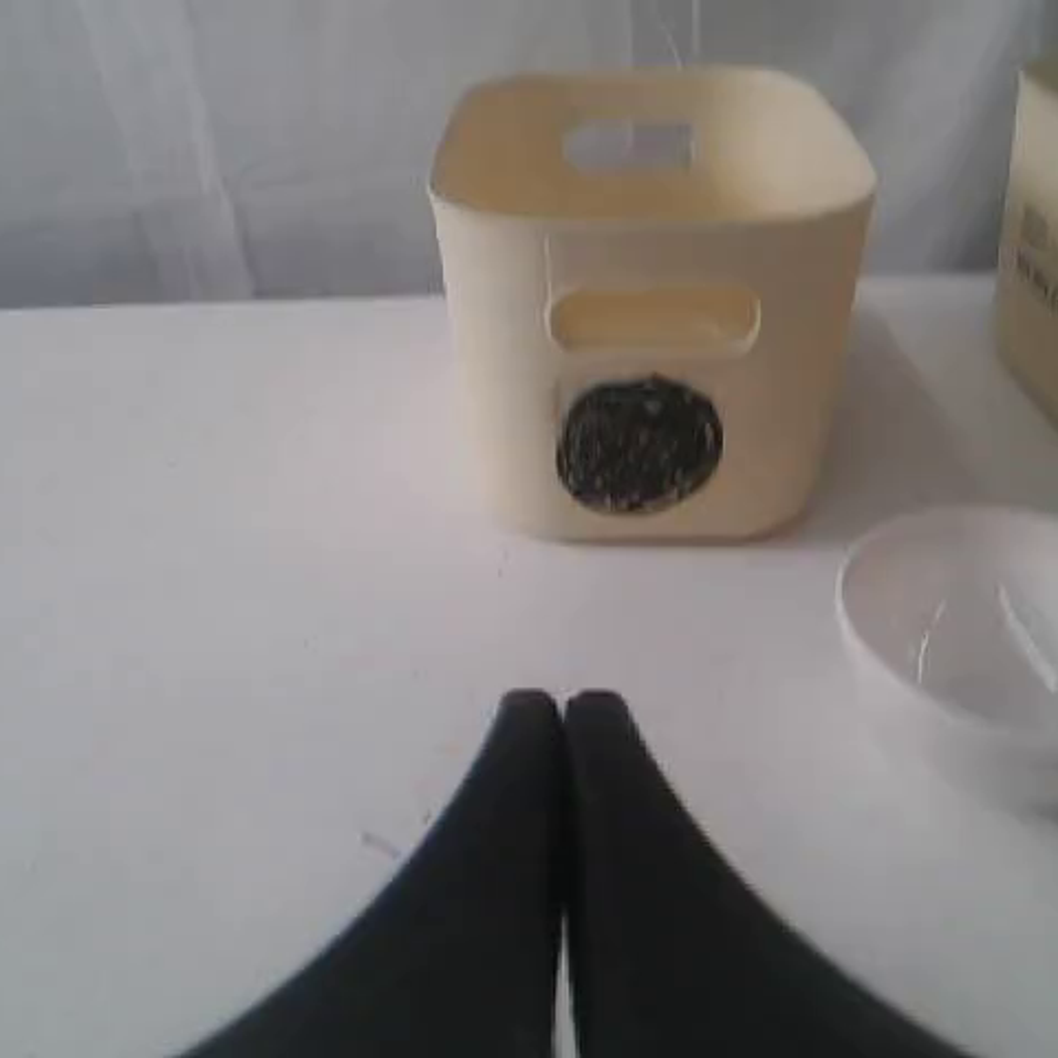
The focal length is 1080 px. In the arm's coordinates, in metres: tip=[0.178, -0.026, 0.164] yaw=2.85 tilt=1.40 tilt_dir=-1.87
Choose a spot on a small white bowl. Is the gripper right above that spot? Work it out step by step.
Small white bowl: pixel (1023, 638)
Spot straight below the gripper: below the image
Gap right in the image ≈ 0.174 m
Gap up in the image ≈ 0.224 m
Image right, in the arm's axes = (cos(yaw), sin(yaw)) = (cos(2.85), sin(2.85)) = (-0.958, 0.287)
Image up, in the arm's axes = (-sin(yaw), cos(yaw)) = (-0.287, -0.958)
Move = gap right × image right + gap up × image up = 0.174 × (-0.958, 0.287) + 0.224 × (-0.287, -0.958) = (-0.231, -0.165) m
Goal = tip + move = (0.178, -0.026) + (-0.231, -0.165) = (-0.053, -0.191) m
Length of the move = √((-0.231)² + (-0.165)²) = 0.284 m
Lined up (within 0.02 m)? 0.284 ≥ 0.02, so no
